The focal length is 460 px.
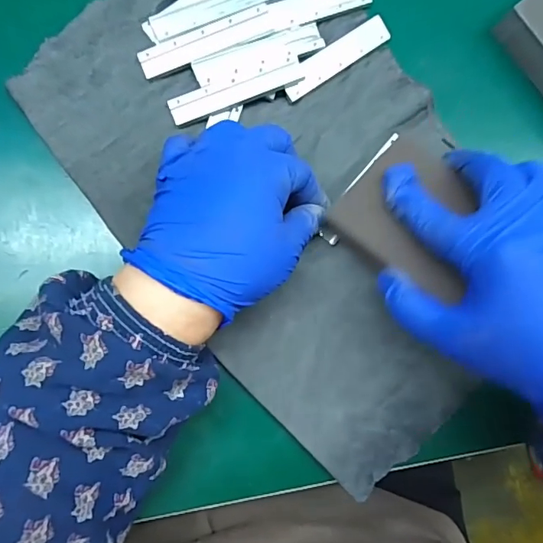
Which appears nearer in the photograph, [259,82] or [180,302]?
[180,302]

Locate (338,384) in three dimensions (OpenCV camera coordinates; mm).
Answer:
(41, 69, 281)

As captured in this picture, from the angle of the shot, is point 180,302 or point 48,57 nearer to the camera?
point 180,302

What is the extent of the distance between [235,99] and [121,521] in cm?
24.4

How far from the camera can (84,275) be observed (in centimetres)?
24.6

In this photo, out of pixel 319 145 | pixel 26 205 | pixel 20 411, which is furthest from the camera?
pixel 319 145

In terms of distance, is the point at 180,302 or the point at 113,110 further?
the point at 113,110

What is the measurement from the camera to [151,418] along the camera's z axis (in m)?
0.195

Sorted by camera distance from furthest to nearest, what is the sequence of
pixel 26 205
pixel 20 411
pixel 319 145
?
pixel 319 145 → pixel 26 205 → pixel 20 411

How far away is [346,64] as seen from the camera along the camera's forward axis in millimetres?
297

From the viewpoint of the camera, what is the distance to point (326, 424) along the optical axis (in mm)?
276

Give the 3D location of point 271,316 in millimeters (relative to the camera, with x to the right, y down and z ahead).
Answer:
(0, 27, 280)

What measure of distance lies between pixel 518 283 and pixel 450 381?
107 millimetres

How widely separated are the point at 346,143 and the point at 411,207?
2.90 inches

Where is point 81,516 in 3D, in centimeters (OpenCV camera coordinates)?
(-8.1, 10.4, 19.5)

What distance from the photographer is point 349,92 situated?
30.0cm

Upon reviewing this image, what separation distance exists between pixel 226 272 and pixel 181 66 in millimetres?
148

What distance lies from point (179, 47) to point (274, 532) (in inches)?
11.97

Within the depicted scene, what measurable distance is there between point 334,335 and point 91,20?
0.783 feet

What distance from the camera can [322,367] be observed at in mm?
282

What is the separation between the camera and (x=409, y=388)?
286mm

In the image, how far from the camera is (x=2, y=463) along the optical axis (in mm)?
186

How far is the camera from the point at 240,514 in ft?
1.086
